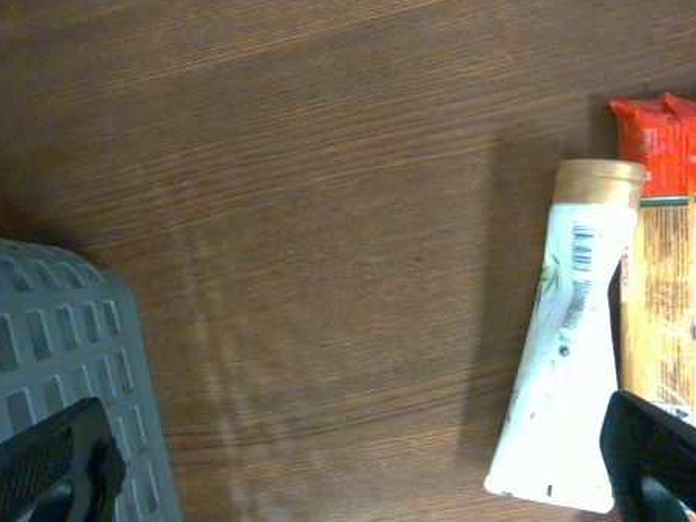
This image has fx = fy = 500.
[INFO] gripper translation to the white tube: Right: 11.7 cm, down: 18.4 cm, forward: 14.7 cm
[INFO] the grey slotted basket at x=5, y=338 forward separation from fingertips along the gripper's axis: 10.9 cm
[INFO] lateral correction for the grey slotted basket: Left
